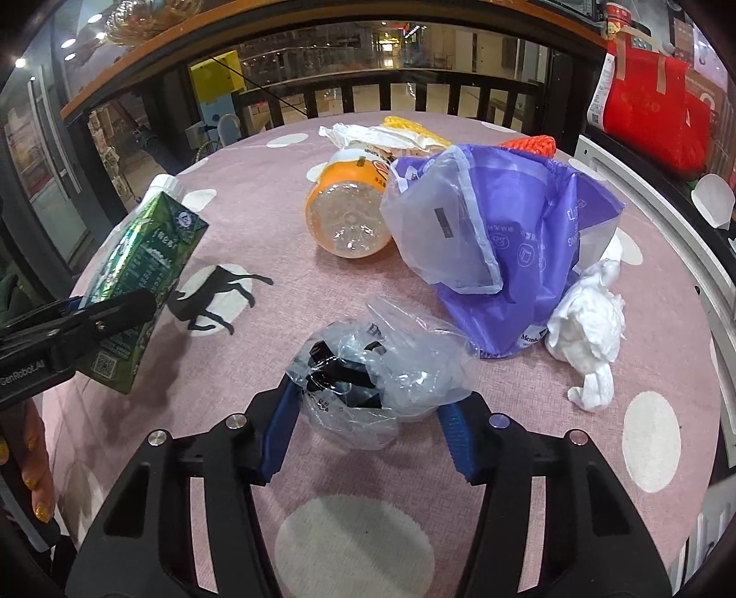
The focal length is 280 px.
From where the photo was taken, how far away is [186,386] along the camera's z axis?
14.0 cm

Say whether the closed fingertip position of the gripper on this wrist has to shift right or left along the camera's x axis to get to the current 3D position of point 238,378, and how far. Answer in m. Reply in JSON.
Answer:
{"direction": "left", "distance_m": 0.075}

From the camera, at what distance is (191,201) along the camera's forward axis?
0.296 m

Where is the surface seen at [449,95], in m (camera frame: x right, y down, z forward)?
(0.319, -0.813, 0.886)

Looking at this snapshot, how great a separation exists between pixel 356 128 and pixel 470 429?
23.0 cm

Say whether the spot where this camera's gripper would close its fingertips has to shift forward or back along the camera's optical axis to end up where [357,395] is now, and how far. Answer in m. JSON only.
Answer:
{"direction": "back", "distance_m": 0.044}

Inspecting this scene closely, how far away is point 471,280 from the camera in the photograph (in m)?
0.121

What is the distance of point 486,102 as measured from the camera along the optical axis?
2.966 ft

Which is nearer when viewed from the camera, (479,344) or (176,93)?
(479,344)

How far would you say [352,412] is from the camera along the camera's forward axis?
85 mm

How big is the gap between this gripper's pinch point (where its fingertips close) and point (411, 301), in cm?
6.0

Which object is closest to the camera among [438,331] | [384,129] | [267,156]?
[438,331]

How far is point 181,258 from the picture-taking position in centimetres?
14.0

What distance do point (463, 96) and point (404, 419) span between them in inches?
48.66

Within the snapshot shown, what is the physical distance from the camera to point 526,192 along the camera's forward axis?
9.4 centimetres

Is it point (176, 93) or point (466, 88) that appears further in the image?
point (466, 88)

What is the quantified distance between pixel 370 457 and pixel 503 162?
13.8cm

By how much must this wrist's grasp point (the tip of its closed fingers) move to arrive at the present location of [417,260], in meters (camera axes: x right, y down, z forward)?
(0.022, -0.055, 0.004)

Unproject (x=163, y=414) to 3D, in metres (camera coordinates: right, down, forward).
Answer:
(-0.125, 0.070, 0.127)

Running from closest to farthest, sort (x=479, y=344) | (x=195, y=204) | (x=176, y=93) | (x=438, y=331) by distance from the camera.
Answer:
(x=438, y=331) < (x=479, y=344) < (x=195, y=204) < (x=176, y=93)

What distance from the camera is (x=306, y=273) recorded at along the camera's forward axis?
0.193 metres

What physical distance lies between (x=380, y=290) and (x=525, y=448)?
5.19 inches

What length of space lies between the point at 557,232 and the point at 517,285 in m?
0.034

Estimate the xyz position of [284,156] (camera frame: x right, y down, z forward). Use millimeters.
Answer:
(-121, -202, 352)

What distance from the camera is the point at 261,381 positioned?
14.3 cm

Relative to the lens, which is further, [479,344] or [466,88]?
[466,88]

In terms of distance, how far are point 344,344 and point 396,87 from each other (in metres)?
1.125
